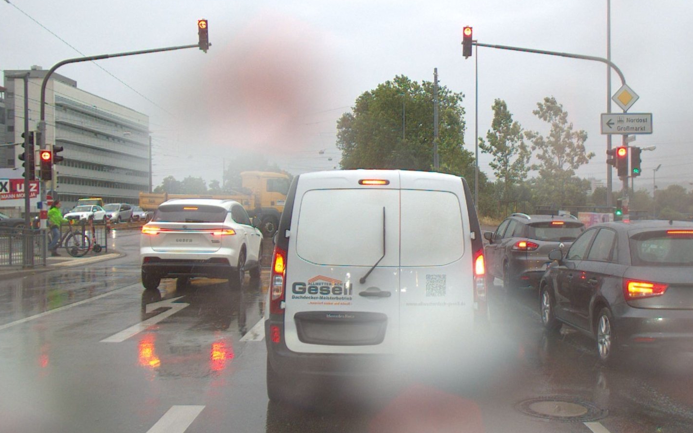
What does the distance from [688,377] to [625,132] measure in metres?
16.9

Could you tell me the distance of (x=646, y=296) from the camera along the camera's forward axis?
7.16 m

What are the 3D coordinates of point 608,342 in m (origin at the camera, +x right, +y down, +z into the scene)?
(2.46, 1.13, 7.20)

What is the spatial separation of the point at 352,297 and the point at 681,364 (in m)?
3.54

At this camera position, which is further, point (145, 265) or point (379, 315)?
point (145, 265)

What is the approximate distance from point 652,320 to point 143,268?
31.9ft

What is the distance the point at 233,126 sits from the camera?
1433 cm

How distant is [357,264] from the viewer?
18.9 feet

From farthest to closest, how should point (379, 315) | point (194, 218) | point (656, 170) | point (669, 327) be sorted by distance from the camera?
point (656, 170), point (194, 218), point (669, 327), point (379, 315)

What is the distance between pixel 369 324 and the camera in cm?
573

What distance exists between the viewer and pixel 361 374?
222 inches

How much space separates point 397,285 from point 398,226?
41 centimetres

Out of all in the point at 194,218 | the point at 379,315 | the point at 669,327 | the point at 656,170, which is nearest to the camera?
the point at 379,315

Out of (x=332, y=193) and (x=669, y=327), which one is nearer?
(x=332, y=193)

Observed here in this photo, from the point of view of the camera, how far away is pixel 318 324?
5818mm

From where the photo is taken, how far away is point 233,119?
14.4 metres

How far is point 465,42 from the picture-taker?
22771mm

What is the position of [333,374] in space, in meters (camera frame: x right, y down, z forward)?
(-0.09, 1.09, 5.72)

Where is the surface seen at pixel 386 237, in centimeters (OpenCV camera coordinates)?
(30, 15, 577)

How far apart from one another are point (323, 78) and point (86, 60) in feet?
63.3

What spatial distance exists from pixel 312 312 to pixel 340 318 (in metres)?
0.21

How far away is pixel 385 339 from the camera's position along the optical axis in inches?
224
